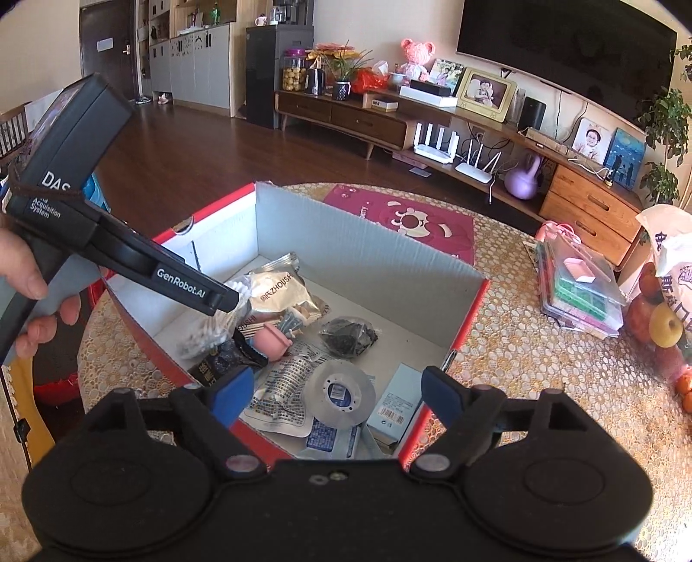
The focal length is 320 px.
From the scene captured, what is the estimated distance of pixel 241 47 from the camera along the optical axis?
2.171 m

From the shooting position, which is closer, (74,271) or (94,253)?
(94,253)

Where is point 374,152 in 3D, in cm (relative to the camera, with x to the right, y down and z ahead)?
(24.5, -99.5, 208.1)

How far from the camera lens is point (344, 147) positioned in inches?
83.16

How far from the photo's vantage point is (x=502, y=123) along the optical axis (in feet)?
4.731

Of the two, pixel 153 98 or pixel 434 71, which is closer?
pixel 434 71

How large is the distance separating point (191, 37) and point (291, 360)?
12.739ft

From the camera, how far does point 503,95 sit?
138.5cm

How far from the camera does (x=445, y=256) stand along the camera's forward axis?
0.906ft

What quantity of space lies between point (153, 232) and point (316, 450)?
1.409 meters

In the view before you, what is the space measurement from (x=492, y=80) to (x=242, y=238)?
183.7 cm

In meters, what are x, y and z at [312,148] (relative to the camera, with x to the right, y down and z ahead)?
(-0.190, -1.016, 2.072)

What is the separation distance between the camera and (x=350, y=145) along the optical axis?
7.009ft

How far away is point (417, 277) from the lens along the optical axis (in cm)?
30.7

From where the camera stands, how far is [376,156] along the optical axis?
2.026 metres

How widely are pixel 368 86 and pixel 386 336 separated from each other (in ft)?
6.321

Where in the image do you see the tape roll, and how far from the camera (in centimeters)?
(340, 391), 27.6 centimeters
